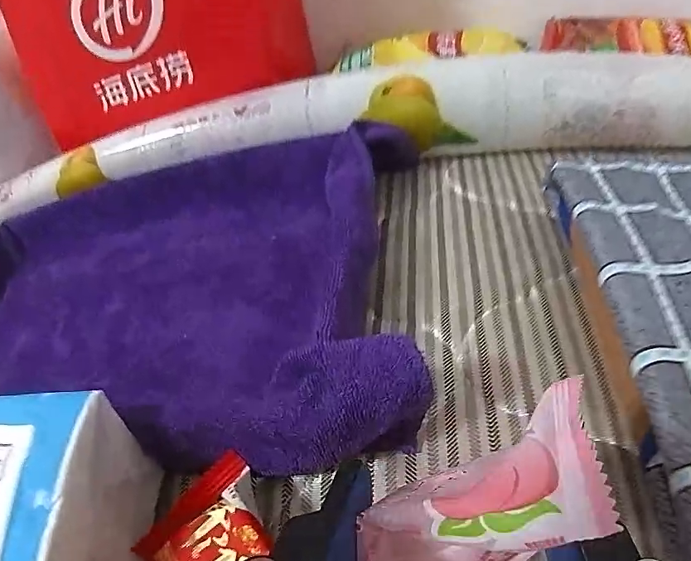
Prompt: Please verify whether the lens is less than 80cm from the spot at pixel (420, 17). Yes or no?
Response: yes

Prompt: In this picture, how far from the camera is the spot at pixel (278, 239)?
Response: 29.5cm

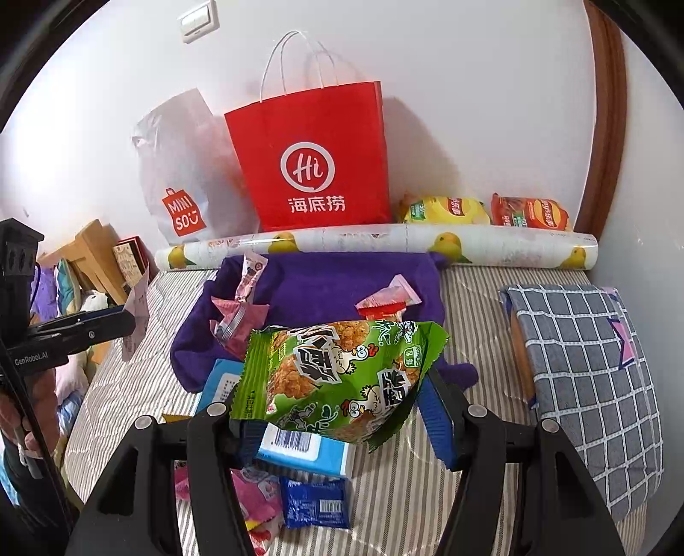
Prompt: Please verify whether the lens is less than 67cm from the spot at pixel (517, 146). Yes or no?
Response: yes

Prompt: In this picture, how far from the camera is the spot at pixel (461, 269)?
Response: 39.3cm

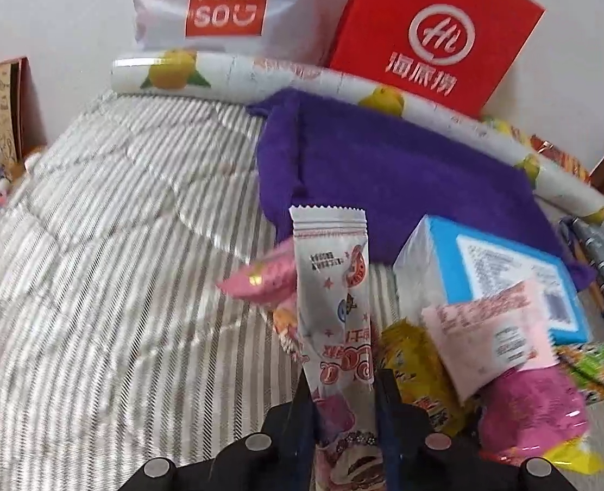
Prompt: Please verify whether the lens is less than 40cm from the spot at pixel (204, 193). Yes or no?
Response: yes

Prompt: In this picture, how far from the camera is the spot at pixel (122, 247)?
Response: 21.4cm

